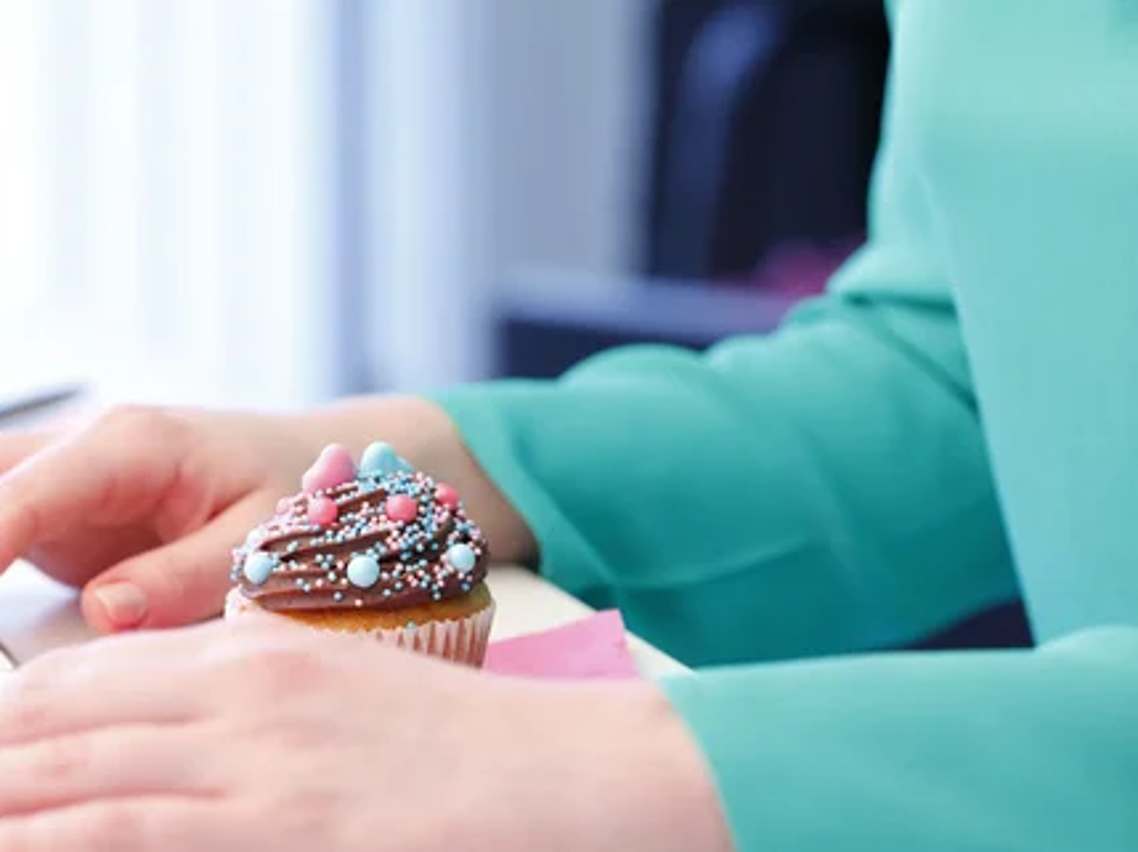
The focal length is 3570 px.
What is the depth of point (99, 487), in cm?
67.9
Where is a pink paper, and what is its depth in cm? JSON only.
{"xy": [569, 651], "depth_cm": 65.3}
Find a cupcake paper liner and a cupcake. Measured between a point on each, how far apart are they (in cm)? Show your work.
Cupcake paper liner: at (415, 638), depth: about 62.5 cm
Cupcake: at (370, 558), depth: about 62.4 cm
Gap in the image plane: about 1.6 cm
Depth gap = 62.5 - 62.4 = 0.1 cm
Distance = sqrt(gap in the image plane^2 + depth gap^2) = sqrt(1.6^2 + 0.1^2) = 1.6 cm
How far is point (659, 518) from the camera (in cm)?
76.4
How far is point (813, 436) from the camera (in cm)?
78.9
